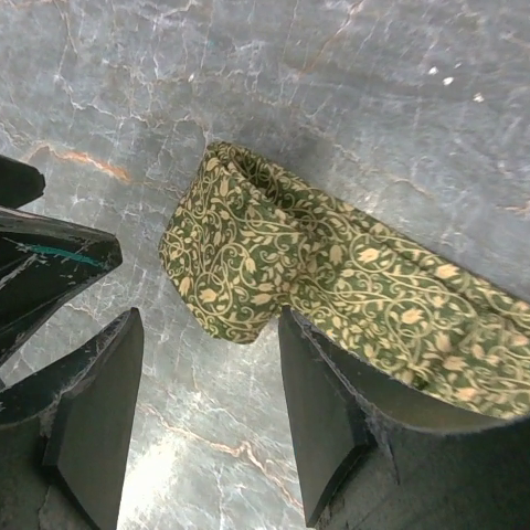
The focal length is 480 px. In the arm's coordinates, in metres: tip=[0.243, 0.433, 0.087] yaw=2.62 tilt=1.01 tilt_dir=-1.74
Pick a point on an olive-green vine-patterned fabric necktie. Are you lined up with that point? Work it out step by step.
Olive-green vine-patterned fabric necktie: at (267, 247)
Spot straight below the gripper: (253, 314)
Error right in the image ≈ 0.008 m
Error up in the image ≈ 0.024 m
Image right, in the arm's axes = (cos(yaw), sin(yaw)) = (cos(2.62), sin(2.62)) = (-0.867, 0.498)
Image up, in the arm's axes = (-sin(yaw), cos(yaw)) = (-0.498, -0.867)
Move = error right · image right + error up · image up = 0.008 · (-0.867, 0.498) + 0.024 · (-0.498, -0.867) = (-0.019, -0.017) m
New position = tip + move = (0.243, 0.433) + (-0.019, -0.017) = (0.224, 0.416) m
Length of the move = √((-0.019)² + (-0.017)²) = 0.025 m
Lined up (within 0.02 m)? 0.025 ≥ 0.02, so no
